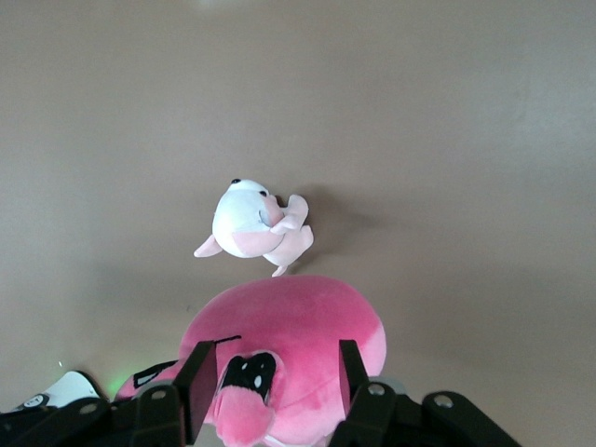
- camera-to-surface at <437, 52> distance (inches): 19.9
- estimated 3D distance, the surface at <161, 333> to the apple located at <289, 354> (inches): not in this picture
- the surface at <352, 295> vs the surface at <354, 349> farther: surface at <352, 295>
